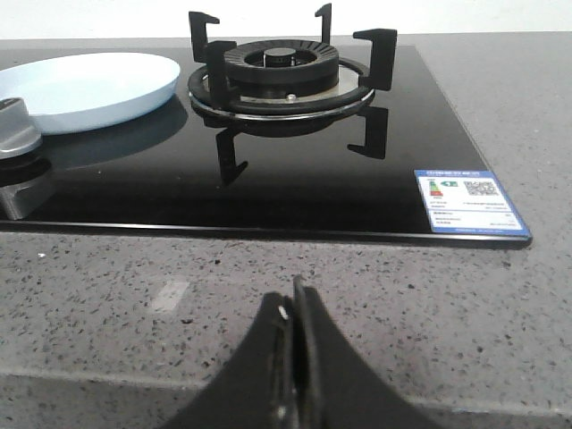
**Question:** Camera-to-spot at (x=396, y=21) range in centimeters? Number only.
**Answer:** 65.2

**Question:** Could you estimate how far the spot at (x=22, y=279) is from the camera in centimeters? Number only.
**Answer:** 21.1

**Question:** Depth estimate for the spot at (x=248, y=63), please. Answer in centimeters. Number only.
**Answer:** 39.1

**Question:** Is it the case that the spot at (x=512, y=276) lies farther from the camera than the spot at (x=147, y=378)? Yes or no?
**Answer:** yes

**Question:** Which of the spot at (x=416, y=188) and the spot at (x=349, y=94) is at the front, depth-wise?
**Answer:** spot at (x=416, y=188)

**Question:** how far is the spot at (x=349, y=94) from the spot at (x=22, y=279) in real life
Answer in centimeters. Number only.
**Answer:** 27.7

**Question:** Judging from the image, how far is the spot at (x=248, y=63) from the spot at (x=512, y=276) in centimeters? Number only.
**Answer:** 28.0

